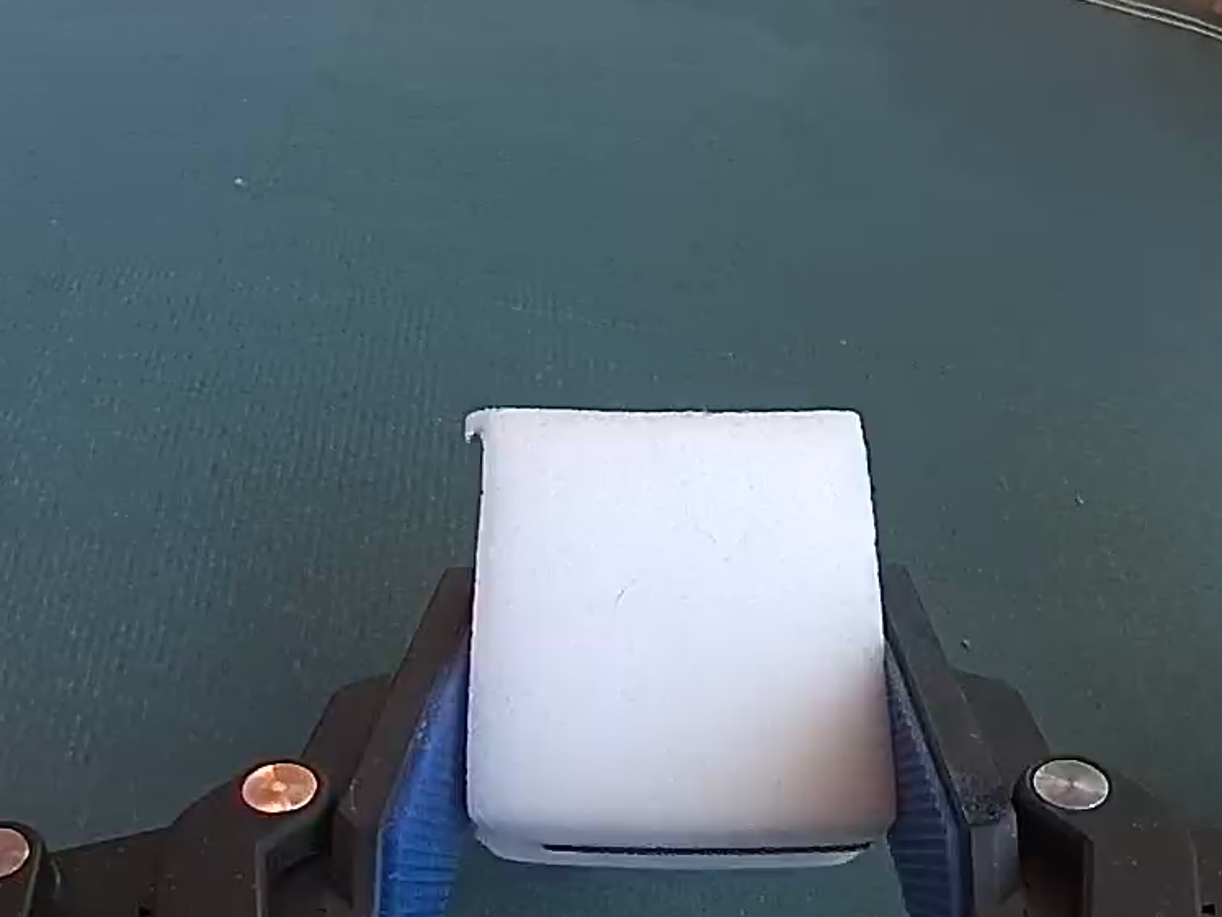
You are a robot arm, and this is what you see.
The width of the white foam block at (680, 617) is 4 cm.
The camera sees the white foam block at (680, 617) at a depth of 10 cm.
